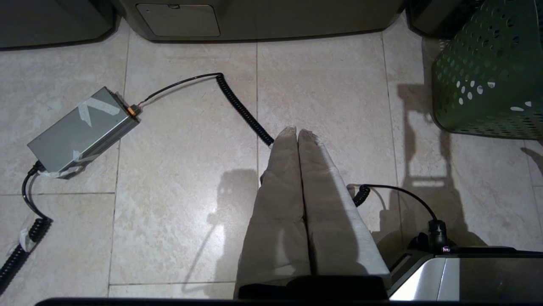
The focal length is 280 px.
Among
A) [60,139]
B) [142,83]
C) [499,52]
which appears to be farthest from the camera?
[142,83]

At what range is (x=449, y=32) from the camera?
2.305 ft

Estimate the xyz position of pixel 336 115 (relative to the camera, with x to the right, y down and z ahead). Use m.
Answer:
(0.159, -0.097, 0.687)

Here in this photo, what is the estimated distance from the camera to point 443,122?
65.1 cm

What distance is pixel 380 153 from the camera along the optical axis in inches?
26.43

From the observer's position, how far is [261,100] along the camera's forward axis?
692 mm

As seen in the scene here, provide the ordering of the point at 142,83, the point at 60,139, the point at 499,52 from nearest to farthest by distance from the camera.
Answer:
the point at 499,52, the point at 60,139, the point at 142,83

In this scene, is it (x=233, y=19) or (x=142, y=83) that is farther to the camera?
(x=142, y=83)

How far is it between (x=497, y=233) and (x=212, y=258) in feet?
2.156

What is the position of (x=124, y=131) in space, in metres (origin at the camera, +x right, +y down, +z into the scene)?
(-0.345, -0.057, 0.656)

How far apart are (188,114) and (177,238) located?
0.957ft

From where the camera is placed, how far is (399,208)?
2.127 feet

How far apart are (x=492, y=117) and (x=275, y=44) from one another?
1.647ft

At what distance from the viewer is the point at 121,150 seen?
66.7 centimetres

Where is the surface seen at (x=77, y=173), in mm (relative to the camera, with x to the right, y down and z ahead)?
(-458, 42, 658)

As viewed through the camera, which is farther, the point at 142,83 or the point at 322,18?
the point at 142,83

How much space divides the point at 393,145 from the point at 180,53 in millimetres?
580

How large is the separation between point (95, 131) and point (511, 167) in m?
0.977

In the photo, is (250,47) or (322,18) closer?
(322,18)

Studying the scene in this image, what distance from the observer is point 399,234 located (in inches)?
25.09

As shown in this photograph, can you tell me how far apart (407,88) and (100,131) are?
2.428 feet

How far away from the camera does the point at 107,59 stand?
706 mm

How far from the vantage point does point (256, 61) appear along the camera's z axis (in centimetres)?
71.0
